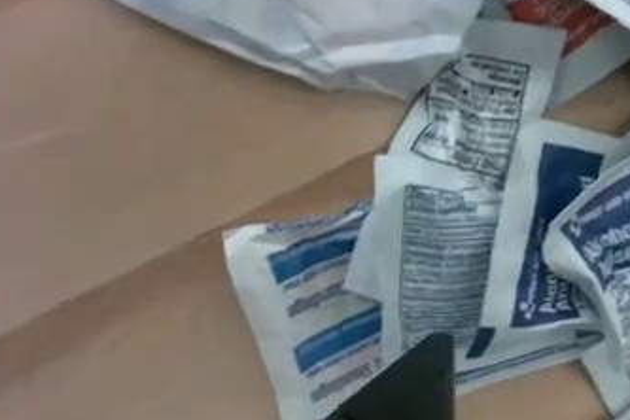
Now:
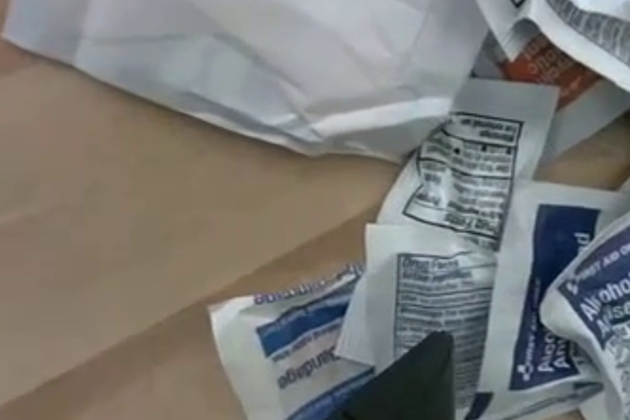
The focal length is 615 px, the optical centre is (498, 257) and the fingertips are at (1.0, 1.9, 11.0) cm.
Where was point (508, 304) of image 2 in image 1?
[511, 241]
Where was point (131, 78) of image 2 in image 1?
[154, 4]
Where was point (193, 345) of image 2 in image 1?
[207, 269]
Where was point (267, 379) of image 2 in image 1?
[277, 307]
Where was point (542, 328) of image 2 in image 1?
[544, 267]
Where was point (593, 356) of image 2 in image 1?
[594, 300]
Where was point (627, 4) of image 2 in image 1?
out of view
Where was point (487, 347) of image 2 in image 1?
[489, 284]
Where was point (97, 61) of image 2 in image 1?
out of view
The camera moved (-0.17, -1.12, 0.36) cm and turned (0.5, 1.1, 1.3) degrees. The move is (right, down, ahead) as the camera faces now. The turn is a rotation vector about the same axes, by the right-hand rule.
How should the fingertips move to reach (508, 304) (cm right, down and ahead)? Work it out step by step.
Match in image 1: (511, 241)
Lens distortion: small
Without the rotation = (511, 241) rotated by (-0.5, -1.1, -1.3) degrees = (499, 246)
Parallax in y = 246 − 304 = -58 px
Pixels from centre = 246 − 257 = -11 px
Depth = (focal length × move down − pixels from centre × move ahead) ÷ parallax = (615 × (-1.12) − (-11) × 0.36) ÷ (-58) = (-688.8 − (-3.96)) ÷ (-58) = -684.84 ÷ (-58) = 11.8 cm
Right of the camera = (x − centre x) × depth ÷ focal length = (508 − 498) × 11.8 ÷ 615 = 0.2 cm
Down from the camera = (y − centre y) × depth ÷ focal length = (304 − 257) × 11.8 ÷ 615 = 0.9 cm
Offset = (right, down, depth) − fingertips = (0.2, 0.9, 11.8) − (1.0, 1.9, 11.0) = (-0.8, -1.0, 0.8) cm
Would closing now pinch that exact spot? maybe
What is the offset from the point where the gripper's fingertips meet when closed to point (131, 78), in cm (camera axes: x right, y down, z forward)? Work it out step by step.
Match in image 1: (154, 4)
Lens distortion: small
Without the rotation = (154, 4) rotated by (-0.5, -1.1, -1.3) degrees = (134, 16)
Parallax in y = 16 − 78 = -62 px
Pixels from centre = 16 − 257 = -241 px
Depth = (focal length × move down − pixels from centre × move ahead) ÷ parallax = (615 × (-1.12) − (-241) × 0.36) ÷ (-62) = (-688.8 − (-86.76)) ÷ (-62) = -602.04 ÷ (-62) = 9.7 cm
Right of the camera = (x − centre x) × depth ÷ focal length = (131 − 498) × 9.7 ÷ 615 = -5.8 cm
Down from the camera = (y − centre y) × depth ÷ focal length = (78 − 257) × 9.7 ÷ 615 = -2.8 cm
Offset = (right, down, depth) − fingertips = (-5.8, -2.8, 9.7) − (1.0, 1.9, 11.0) = (-6.8, -4.7, -1.3) cm
Would closing now pinch that exact spot? no
